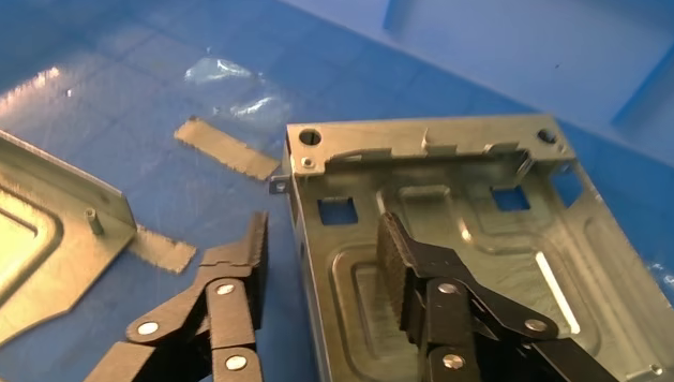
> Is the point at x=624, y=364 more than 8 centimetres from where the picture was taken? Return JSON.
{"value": true}
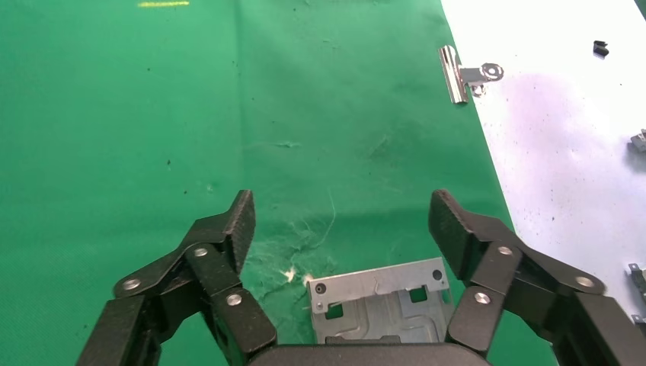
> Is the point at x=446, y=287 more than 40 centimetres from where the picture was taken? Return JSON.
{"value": false}
